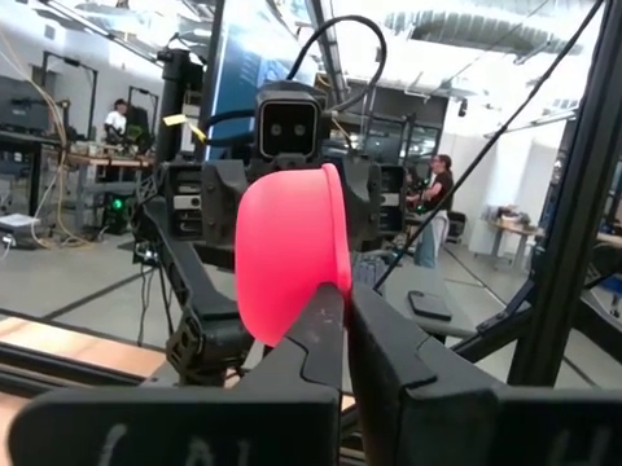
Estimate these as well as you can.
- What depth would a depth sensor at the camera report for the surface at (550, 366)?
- roughly 427 mm
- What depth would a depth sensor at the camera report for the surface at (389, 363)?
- roughly 66 mm
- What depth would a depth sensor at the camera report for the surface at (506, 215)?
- roughly 5434 mm
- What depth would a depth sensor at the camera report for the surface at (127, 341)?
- roughly 2435 mm
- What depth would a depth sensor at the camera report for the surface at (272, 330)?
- roughly 119 mm
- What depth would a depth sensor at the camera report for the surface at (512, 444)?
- roughly 36 mm
